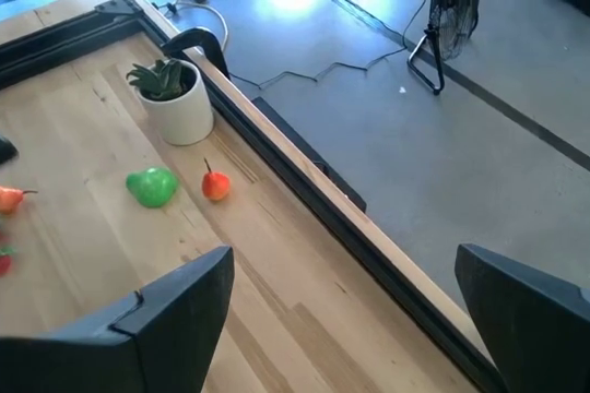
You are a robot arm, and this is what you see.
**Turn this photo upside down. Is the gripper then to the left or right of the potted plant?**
left

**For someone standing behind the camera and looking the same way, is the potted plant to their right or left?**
left

